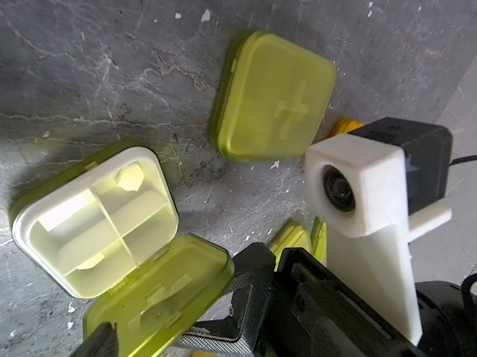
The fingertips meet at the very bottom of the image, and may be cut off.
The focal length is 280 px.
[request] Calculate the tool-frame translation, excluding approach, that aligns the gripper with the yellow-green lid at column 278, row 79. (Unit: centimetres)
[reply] The sideways and vertical offset from the gripper's axis to the yellow-green lid at column 278, row 79 is 3.7 centimetres to the right and 6.7 centimetres up.
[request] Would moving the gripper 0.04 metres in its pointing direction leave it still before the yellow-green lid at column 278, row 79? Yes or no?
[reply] Yes.
